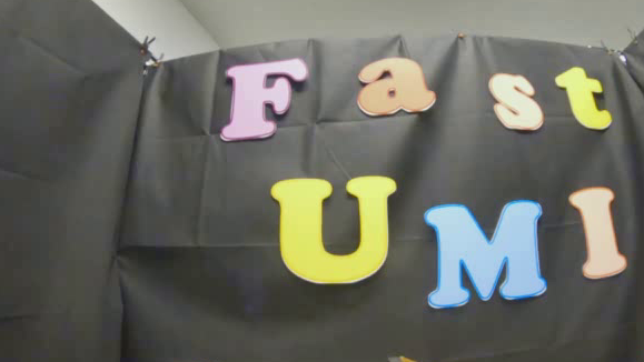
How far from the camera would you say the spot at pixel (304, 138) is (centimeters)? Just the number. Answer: 114.7
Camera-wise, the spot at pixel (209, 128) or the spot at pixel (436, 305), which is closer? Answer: spot at pixel (436, 305)
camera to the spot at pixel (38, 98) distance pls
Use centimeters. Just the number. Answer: 78.5
